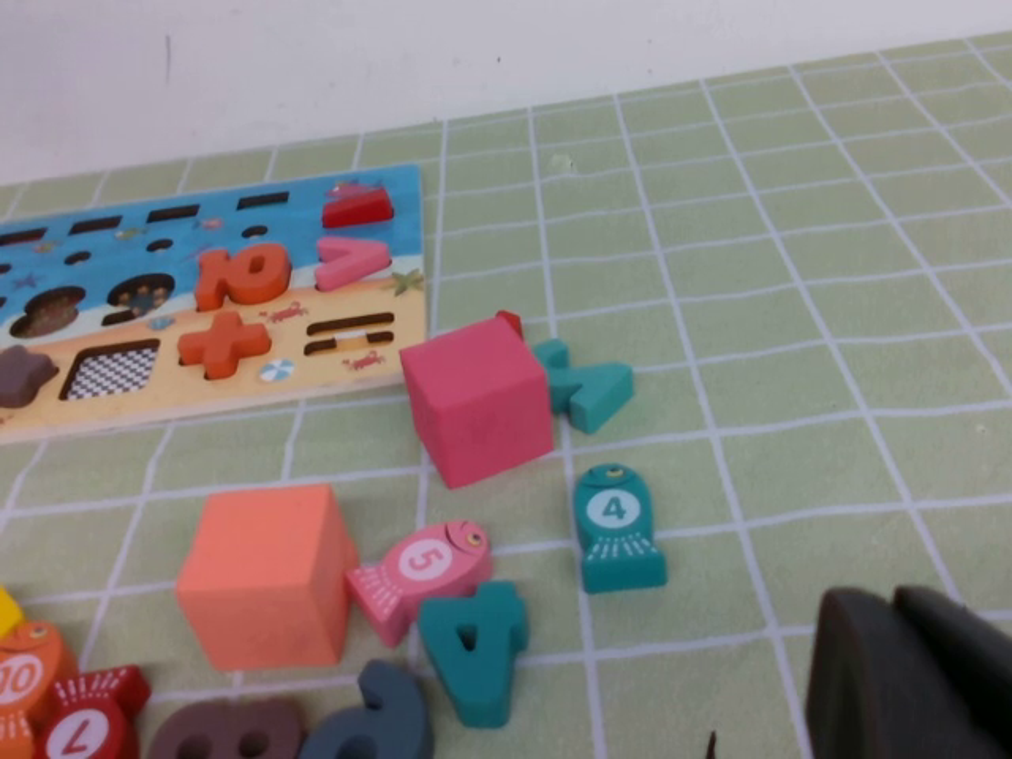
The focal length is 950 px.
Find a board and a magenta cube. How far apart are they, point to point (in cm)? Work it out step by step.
Board: at (97, 280), depth ~ 45.6 cm
Magenta cube: at (476, 380), depth ~ 31.2 cm
Offset in the image plane ~ 18.9 cm
Depth offset = 45.6 - 31.2 = 14.4 cm
Distance = sqrt(offset in the image plane**2 + depth offset**2) = sqrt(18.9**2 + 14.4**2) = 23.8 cm
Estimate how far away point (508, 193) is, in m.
0.489
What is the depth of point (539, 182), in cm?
49.4
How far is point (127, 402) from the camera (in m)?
0.381
